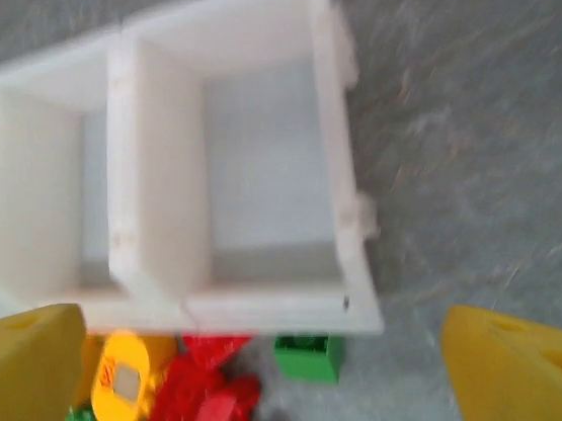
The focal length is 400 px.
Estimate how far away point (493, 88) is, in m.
0.219
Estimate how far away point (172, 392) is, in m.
0.246
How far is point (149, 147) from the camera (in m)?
0.224
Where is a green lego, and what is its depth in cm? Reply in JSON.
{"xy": [312, 359], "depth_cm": 21.1}
